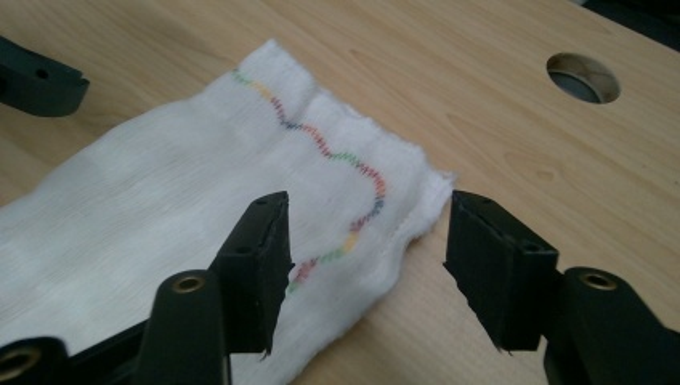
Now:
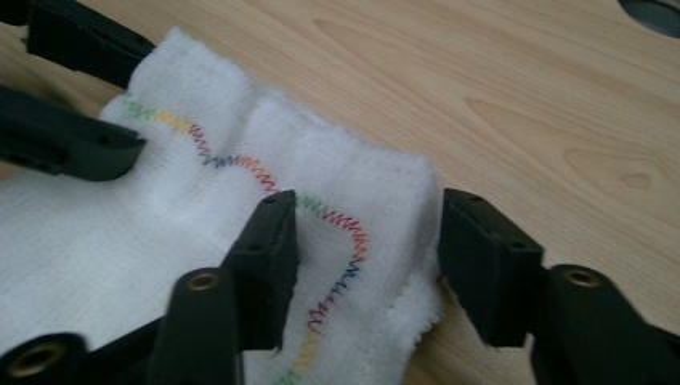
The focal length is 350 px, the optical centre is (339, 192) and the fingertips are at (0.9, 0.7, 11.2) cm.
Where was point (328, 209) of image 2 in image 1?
[360, 161]
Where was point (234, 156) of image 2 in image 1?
[299, 123]
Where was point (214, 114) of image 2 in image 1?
[290, 94]
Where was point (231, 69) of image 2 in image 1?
[303, 71]
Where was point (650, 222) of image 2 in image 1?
[550, 199]
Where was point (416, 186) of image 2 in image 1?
[415, 162]
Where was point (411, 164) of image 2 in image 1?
[413, 149]
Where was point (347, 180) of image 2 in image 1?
[372, 149]
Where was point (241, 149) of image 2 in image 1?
[304, 120]
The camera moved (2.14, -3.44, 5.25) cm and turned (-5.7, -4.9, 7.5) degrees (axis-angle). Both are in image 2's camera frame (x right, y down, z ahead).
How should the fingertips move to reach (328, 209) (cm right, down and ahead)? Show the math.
Same point in image 1: (360, 161)
Lens distortion: small
Corrected for the turn = (360, 161) rotated by (5.7, 4.9, -7.5) degrees = (384, 121)
Disparity in y = 121 - 209 = -88 px
Pixels from centre = 121 - 192 = -71 px
Depth = (focal length * move down - pixels from centre * move ahead) / disparity = (350 * (-3.44) - (-71) * 5.25) / (-88) = (-1204 - (-372.75)) / (-88) = -831.25 / (-88) = 9.4 cm
Right of the camera = (x - centre x) * depth / focal length = (328 - 339) * 9.4 / 350 = -0.3 cm
Down from the camera = (y - centre y) * depth / focal length = (209 - 192) * 9.4 / 350 = 0.5 cm
Offset = (right, down, depth) - fingertips = (-0.3, 0.5, 9.4) - (0.9, 0.7, 11.2) = (-1.2, -0.2, -1.8) cm
Is that point where the fingertips would close? yes
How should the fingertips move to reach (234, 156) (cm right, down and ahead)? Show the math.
Same point in image 1: (299, 123)
Lens distortion: small
Corrected for the turn = (299, 123) rotated by (5.7, 4.9, -7.5) degrees = (317, 91)
Disparity in x = 317 - 234 = 83 px
Pixels from centre = 317 - 339 = -22 px
Depth = (focal length * move right - pixels from centre * move ahead) / disparity = (350 * 2.14 - (-22) * 5.25) / 83 = (749 - (-115.5)) / 83 = 864.5 / 83 = 10.4 cm
Right of the camera = (x - centre x) * depth / focal length = (234 - 339) * 10.4 / 350 = -3.1 cm
Down from the camera = (y - centre y) * depth / focal length = (156 - 192) * 10.4 / 350 = -1.1 cm
Offset = (right, down, depth) - fingertips = (-3.1, -1.1, 10.4) - (0.9, 0.7, 11.2) = (-4.0, -1.8, -0.8) cm
Is that point where the fingertips would close? no
